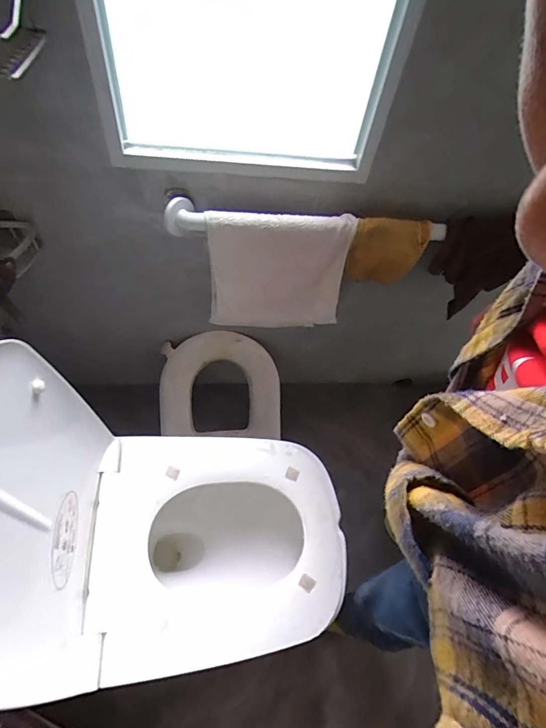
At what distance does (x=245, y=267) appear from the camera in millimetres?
907

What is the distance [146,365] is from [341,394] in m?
0.752

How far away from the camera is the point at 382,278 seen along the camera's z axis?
96.0 cm

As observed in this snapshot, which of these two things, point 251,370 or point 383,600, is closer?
point 383,600

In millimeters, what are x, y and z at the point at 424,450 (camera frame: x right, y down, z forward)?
(107, 61, 283)

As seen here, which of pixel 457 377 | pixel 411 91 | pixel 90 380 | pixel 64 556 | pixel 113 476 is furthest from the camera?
pixel 90 380

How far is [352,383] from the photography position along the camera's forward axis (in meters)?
1.600

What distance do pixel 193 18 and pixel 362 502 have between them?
127.6 cm

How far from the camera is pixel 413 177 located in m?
0.855

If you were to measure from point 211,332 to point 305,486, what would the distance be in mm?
576

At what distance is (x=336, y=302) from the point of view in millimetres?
1014

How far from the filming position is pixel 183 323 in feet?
3.941

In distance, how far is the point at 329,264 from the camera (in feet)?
3.044

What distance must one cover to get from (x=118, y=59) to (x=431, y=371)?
1.354m

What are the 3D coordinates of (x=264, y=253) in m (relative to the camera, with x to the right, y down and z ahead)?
(-0.019, -0.244, 0.886)

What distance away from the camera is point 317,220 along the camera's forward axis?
84.8cm

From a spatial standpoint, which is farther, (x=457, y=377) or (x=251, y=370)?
(x=251, y=370)

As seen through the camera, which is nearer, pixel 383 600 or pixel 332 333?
pixel 383 600

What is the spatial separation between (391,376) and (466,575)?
146.7cm

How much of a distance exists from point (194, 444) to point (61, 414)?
0.928 feet

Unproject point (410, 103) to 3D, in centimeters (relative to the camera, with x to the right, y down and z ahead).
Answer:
(24.6, -46.7, 72.1)

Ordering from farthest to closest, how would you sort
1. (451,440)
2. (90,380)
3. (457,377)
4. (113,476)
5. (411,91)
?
(90,380), (113,476), (411,91), (457,377), (451,440)

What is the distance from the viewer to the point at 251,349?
1.290 m
